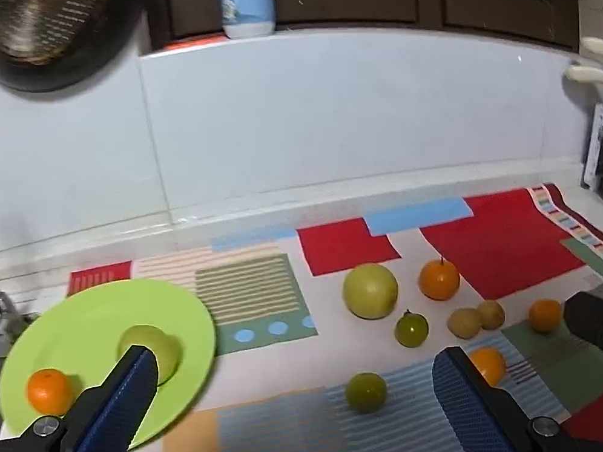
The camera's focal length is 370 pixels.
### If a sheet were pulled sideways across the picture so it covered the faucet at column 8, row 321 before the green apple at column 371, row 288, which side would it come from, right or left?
left

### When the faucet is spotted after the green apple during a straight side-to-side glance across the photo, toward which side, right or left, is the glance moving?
left

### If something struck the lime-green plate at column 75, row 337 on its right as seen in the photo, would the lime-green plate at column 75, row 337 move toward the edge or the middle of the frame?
the edge

